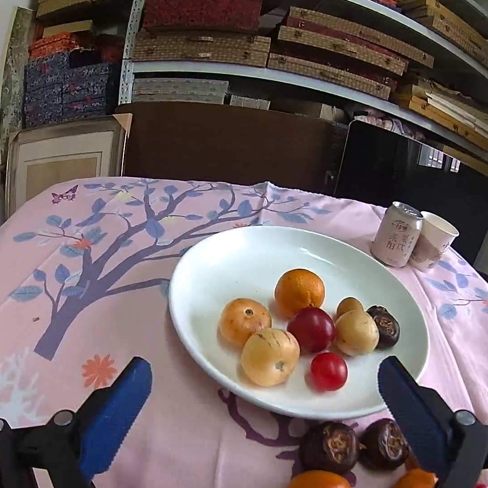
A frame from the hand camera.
In the camera image, the pale yellow fruit @ x=269, y=355 is present on which side of the drink can @ x=399, y=229: right or left?
[A] left
[B] right
A
Is it wrong to say the pale yellow fruit @ x=269, y=355 isn't to the right of the paper cup @ x=437, y=234?
[A] yes
[B] no
B
If a printer prints this photo starting from its bottom edge, which of the drink can @ x=399, y=229 or the pale yellow fruit @ x=269, y=355 gets printed first?
[A] the pale yellow fruit
[B] the drink can
A
If the paper cup @ x=437, y=234 slid sideways at a constant speed, which way, right or left, would get it out of the photo sooner?
[A] left
[B] right
B
